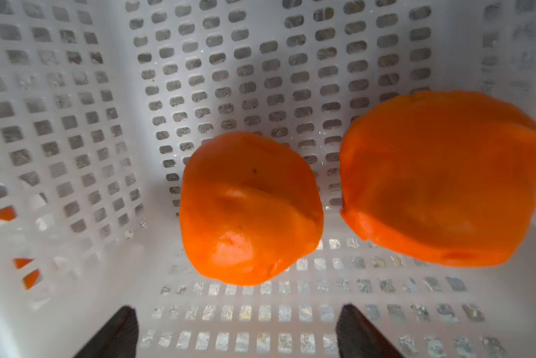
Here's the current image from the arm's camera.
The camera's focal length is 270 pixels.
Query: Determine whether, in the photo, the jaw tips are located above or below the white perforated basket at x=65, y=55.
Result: below
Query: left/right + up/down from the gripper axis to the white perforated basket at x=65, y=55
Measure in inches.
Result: left 3.8, then up 2.9
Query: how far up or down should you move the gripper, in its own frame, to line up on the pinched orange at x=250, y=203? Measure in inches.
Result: up 1.0
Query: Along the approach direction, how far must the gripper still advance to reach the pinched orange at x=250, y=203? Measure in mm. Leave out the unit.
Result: 34
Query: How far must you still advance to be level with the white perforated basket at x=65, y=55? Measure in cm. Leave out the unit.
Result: 9.5
